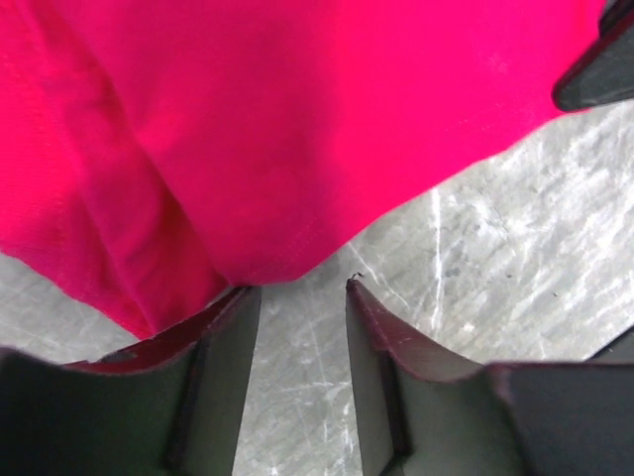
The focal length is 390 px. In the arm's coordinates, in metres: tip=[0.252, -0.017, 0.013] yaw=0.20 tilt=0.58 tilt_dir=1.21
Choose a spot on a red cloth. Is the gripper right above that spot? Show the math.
Red cloth: pixel (196, 146)
Going straight down, the gripper lands at: (298, 284)
Gap right in the image ≈ -0.032 m
Gap up in the image ≈ 0.057 m
Image right, in the arm's axes = (cos(yaw), sin(yaw)) = (cos(0.20), sin(0.20)) = (0.980, 0.199)
Image up, in the arm's axes = (-sin(yaw), cos(yaw)) = (-0.199, 0.980)
Move = gap right × image right + gap up × image up = -0.032 × (0.980, 0.199) + 0.057 × (-0.199, 0.980) = (-0.043, 0.049) m
New position = tip + move = (0.252, -0.017) + (-0.043, 0.049) = (0.209, 0.032) m
Length of the move = √((-0.043)² + 0.049²) = 0.065 m
Lined up (within 0.02 m)? 0.065 ≥ 0.02, so no
